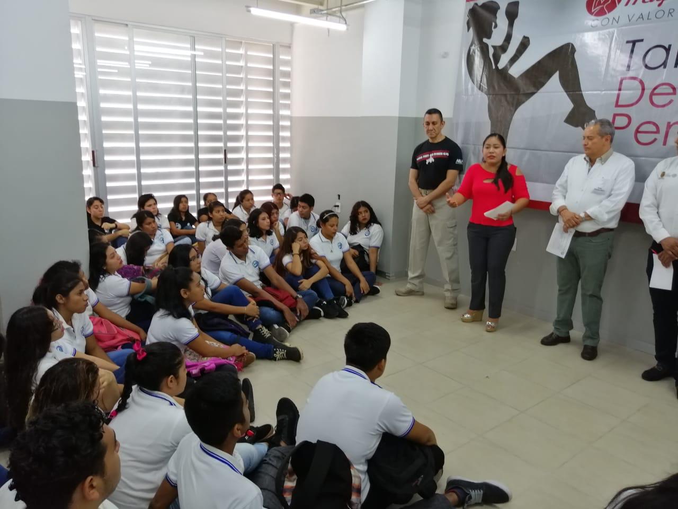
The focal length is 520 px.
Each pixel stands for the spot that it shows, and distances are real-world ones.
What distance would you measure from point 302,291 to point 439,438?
203cm

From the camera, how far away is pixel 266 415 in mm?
2977

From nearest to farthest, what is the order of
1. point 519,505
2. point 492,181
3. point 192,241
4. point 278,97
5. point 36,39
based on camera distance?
point 519,505 → point 36,39 → point 492,181 → point 192,241 → point 278,97

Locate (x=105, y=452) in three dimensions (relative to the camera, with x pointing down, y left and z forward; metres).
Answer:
(0.50, 0.60, 1.32)

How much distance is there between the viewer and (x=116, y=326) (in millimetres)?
3400

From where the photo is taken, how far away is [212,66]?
251 inches

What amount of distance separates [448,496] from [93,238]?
312cm

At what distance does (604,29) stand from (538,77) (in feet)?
1.90

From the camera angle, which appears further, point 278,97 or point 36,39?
point 278,97

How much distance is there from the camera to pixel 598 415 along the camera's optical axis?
10.1 ft

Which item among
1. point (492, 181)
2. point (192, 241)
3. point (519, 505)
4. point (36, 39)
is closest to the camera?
point (519, 505)

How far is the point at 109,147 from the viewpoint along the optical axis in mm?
5855

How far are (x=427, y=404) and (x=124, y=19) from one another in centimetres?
517

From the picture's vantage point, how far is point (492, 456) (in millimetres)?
2674

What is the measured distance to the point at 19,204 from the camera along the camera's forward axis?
11.0 feet

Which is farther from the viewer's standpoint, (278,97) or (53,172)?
(278,97)

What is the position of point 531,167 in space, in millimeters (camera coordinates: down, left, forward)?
(-741, -1638, 4383)

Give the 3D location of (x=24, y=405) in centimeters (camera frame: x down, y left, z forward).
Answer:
(66, 137, 224)

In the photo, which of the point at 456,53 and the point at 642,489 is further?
the point at 456,53

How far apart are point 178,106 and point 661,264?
17.4ft

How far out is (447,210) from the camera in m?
4.91

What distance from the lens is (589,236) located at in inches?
147

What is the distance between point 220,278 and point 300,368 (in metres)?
1.07
